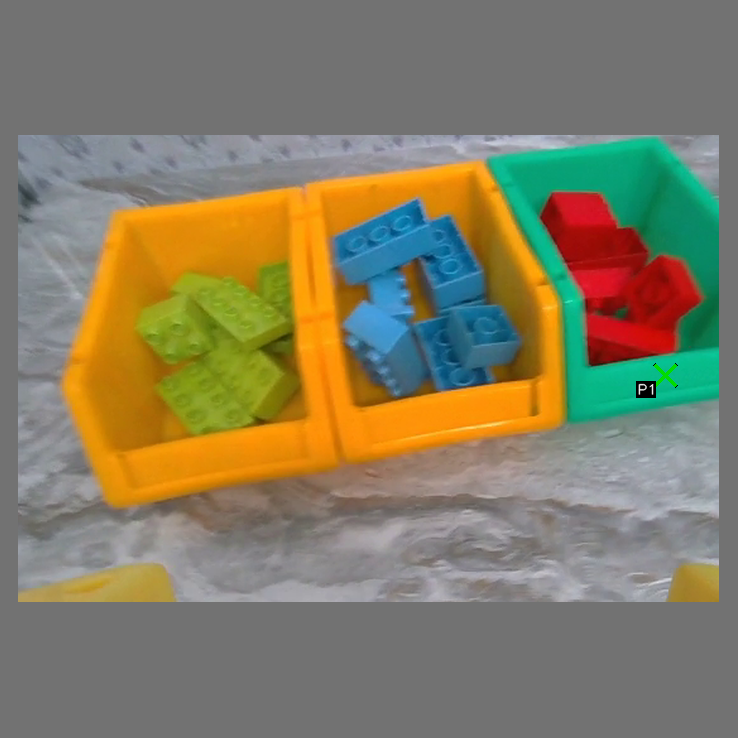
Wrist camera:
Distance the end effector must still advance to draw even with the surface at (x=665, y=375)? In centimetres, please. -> 17.9 cm
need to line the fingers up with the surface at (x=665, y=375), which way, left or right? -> right
